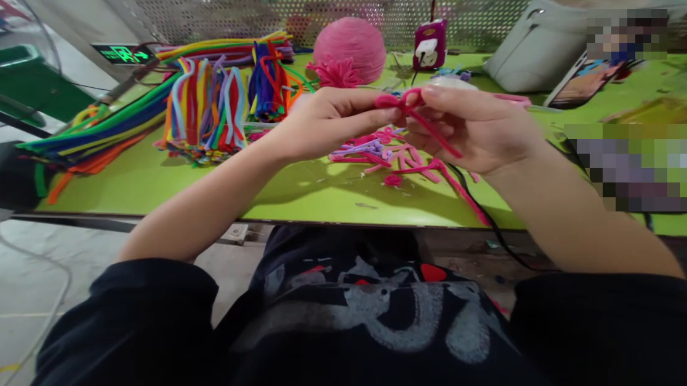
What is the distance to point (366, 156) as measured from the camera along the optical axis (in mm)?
296

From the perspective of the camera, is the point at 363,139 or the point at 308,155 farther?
the point at 363,139

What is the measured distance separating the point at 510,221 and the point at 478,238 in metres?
0.980

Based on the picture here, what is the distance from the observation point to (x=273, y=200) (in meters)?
0.258

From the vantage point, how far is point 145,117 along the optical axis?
30.9cm

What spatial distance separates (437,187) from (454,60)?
0.499 metres

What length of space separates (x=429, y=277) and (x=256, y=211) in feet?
0.832

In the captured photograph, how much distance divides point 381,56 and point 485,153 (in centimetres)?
39.8

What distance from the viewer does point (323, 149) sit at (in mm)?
160

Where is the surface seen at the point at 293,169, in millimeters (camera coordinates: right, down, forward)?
(-77, -47, 289)

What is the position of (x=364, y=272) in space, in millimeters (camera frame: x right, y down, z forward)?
(29, 151, 286)

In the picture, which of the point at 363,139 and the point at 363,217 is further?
the point at 363,139

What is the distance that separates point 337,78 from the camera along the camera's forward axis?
1.168 feet

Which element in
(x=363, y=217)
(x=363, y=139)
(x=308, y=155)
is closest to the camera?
(x=308, y=155)

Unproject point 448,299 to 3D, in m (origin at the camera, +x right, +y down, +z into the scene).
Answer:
(0.100, 0.135, 0.196)

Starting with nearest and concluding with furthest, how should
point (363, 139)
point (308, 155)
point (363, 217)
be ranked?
1. point (308, 155)
2. point (363, 217)
3. point (363, 139)

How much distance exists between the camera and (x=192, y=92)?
12.15 inches

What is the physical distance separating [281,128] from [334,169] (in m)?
0.139

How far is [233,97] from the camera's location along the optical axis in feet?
1.081

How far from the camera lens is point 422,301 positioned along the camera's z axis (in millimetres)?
195

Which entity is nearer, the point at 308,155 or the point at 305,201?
the point at 308,155

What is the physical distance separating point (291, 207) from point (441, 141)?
0.196m

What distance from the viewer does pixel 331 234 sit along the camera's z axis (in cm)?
37.9
